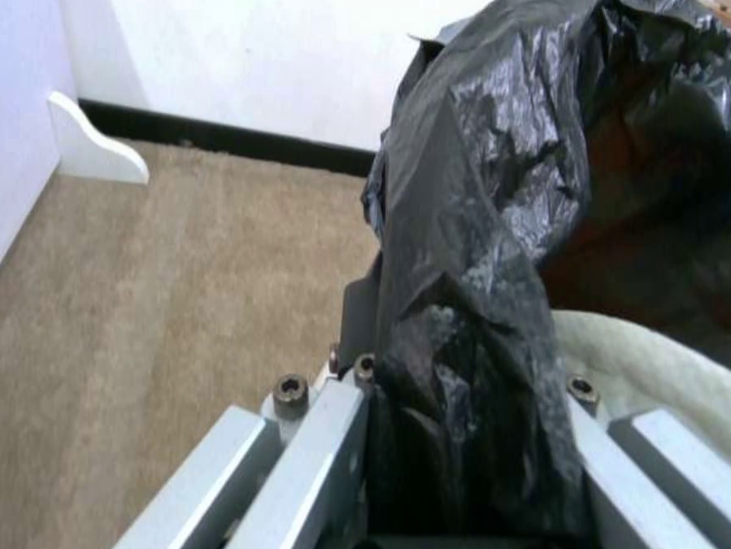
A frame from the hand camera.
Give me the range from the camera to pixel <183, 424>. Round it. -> Roughly 48 cm.
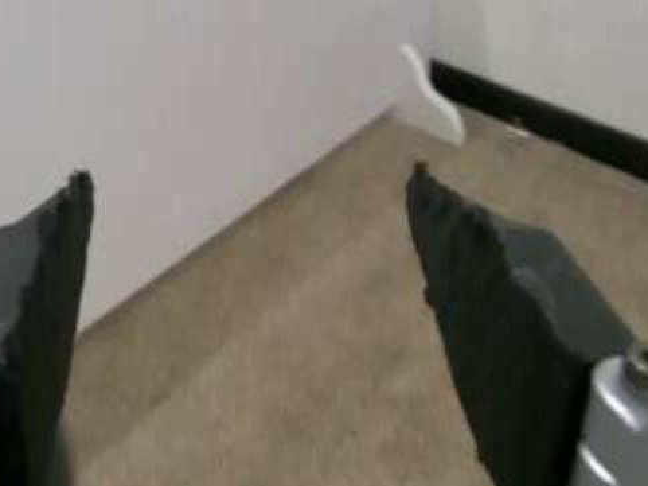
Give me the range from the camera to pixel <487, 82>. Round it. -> Roughly 124 cm.
